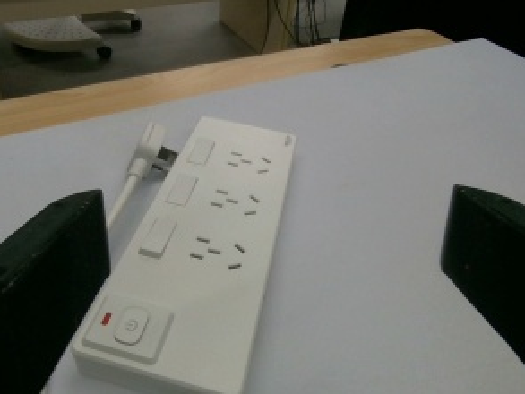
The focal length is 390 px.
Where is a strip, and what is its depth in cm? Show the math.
Pixel: (201, 244)
Endpoints: (127, 243), (267, 274)
Size in pixels = √((267 - 127)² + (274 - 243)²) = 143 px
True size ≈ 8.6 cm
Distance from the camera = focal length · true size / size in pixels = 390 · 8.6 / 143 = 23.5 cm
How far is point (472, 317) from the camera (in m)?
0.24
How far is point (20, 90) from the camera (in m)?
1.48
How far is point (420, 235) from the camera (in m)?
0.29
